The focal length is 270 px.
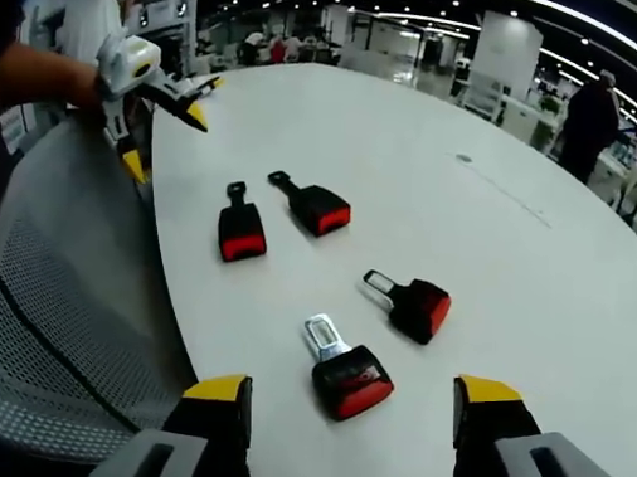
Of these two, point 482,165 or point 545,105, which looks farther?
point 545,105

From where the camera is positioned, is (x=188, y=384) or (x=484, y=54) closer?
(x=188, y=384)

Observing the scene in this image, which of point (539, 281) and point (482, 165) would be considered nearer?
point (539, 281)

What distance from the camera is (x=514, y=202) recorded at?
43.6 cm

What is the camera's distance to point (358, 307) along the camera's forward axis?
0.25 metres

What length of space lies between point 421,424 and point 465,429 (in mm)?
140

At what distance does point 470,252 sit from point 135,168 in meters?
0.45

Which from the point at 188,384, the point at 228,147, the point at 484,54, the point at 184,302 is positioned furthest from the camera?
the point at 484,54

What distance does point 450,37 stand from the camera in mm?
3384

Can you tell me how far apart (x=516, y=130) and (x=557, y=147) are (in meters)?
0.48

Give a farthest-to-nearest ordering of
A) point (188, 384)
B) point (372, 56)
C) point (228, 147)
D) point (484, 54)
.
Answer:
point (484, 54) > point (372, 56) > point (228, 147) > point (188, 384)

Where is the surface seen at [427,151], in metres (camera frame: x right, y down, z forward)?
(0.245, -0.202, 0.553)

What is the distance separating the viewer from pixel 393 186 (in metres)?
0.42

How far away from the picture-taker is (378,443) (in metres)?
0.16

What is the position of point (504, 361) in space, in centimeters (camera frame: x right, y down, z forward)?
(18.9, 12.7, 20.5)

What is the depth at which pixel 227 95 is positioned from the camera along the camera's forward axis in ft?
2.89

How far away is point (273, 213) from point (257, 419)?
0.25 m

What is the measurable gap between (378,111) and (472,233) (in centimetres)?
56.3

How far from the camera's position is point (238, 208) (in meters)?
0.32

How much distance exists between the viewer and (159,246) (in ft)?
1.01

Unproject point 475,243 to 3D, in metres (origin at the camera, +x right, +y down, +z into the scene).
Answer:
(0.221, 0.005, 0.333)

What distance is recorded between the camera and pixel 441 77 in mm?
3790

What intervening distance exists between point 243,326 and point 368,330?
0.383ft
